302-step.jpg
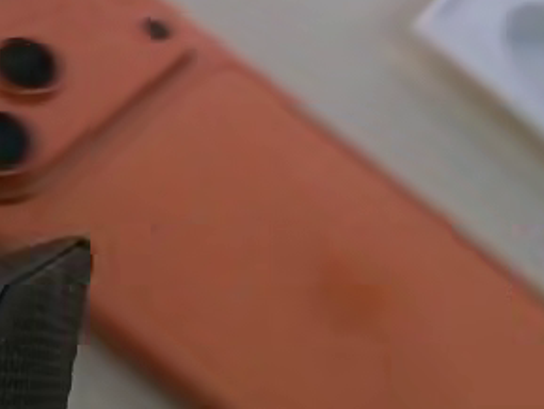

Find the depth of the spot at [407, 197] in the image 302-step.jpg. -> approximately 0.207 m
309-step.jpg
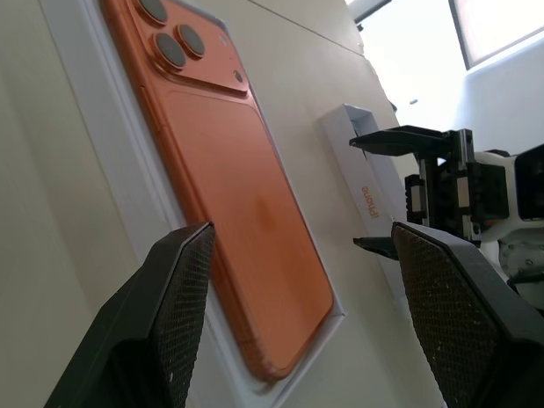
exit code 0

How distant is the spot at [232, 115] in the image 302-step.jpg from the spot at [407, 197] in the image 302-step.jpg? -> approximately 0.054 m
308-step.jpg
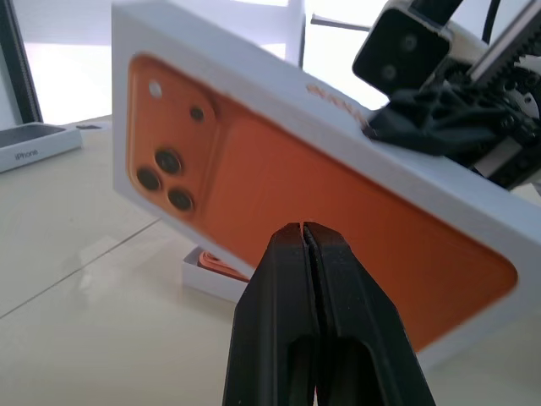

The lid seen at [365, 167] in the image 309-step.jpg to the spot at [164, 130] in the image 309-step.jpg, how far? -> approximately 0.254 m
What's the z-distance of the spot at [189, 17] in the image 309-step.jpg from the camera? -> approximately 0.172 m
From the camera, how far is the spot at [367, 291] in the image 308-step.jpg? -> approximately 0.064 m
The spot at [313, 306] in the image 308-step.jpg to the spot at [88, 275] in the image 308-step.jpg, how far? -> approximately 0.264 m
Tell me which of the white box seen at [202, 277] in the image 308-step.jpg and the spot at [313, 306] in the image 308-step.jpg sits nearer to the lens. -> the spot at [313, 306] in the image 308-step.jpg
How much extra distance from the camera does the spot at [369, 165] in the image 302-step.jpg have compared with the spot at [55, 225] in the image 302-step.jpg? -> approximately 0.050 m
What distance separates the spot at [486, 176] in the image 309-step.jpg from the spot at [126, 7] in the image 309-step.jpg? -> approximately 0.217 m
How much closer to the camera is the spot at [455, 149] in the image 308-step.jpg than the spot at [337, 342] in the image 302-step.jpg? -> 0.050 m
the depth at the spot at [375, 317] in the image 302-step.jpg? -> approximately 0.181 m
